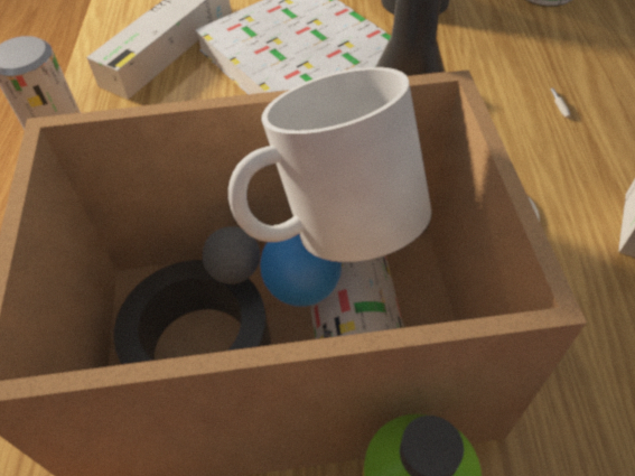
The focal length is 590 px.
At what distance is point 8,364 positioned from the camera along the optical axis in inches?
11.82

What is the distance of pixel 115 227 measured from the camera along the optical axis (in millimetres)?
472

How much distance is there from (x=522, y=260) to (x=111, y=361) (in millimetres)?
320

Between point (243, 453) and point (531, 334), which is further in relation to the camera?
point (243, 453)

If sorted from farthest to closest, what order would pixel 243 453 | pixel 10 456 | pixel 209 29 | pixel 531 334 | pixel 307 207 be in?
pixel 209 29
pixel 10 456
pixel 243 453
pixel 307 207
pixel 531 334

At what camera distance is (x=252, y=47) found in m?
0.669

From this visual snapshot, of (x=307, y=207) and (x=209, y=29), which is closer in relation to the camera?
(x=307, y=207)

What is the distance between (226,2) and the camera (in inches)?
29.37

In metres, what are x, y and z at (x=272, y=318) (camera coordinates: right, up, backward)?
(-0.037, -0.067, -0.483)

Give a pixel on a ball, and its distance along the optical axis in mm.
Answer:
(231,254), 417 mm

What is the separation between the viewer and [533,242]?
0.317m

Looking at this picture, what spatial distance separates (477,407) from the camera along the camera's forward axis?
0.362 m

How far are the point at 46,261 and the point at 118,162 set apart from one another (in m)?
0.090

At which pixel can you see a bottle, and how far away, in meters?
[420, 470], 0.278 meters

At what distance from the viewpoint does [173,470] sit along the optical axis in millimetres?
382

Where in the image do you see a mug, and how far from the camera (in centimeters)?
[343,167], 32.0 centimeters

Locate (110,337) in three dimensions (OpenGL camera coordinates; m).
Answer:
(-0.169, -0.081, -0.475)

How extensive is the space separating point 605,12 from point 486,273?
0.522 metres

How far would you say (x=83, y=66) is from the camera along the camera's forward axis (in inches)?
27.65

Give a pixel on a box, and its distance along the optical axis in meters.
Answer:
(158,36), 0.666 meters

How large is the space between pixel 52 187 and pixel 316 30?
400 mm
